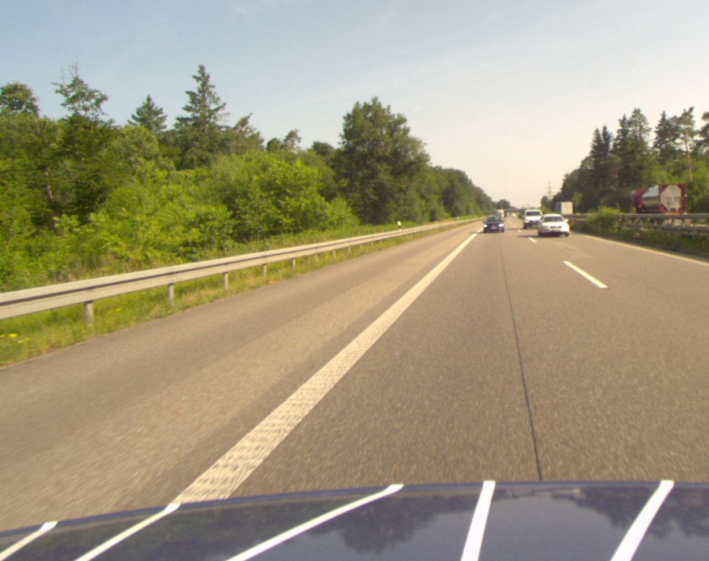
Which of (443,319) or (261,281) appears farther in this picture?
(261,281)

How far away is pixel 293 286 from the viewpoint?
555 inches

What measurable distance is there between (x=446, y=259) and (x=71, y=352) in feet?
44.6

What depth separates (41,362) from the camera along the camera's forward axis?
7.78 m

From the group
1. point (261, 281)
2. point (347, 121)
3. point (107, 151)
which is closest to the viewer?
point (261, 281)

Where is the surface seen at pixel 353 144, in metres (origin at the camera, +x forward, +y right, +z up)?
(70.46, 0.37, 17.97)

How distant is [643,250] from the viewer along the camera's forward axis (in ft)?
59.9

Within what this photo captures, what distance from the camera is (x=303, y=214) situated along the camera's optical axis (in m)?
31.9

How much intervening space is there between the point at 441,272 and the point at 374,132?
5247cm

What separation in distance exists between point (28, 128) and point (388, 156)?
1452 inches

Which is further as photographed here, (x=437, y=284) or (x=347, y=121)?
(x=347, y=121)

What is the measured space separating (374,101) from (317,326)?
210 ft

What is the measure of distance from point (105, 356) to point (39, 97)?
60.0 m

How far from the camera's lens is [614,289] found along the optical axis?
10.2 meters

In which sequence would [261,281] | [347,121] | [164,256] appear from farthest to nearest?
[347,121], [164,256], [261,281]

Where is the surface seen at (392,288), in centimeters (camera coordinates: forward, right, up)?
(1259, 101, -18)

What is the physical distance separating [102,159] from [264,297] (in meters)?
44.5

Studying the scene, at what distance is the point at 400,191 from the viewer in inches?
2567

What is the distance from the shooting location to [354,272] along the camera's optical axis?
54.8 ft

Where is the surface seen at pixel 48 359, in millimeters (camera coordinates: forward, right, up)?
(7986, -3630, -919)

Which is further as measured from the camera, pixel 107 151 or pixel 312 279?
pixel 107 151

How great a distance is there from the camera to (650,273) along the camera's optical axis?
39.7 feet

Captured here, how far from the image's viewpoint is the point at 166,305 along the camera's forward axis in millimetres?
10790
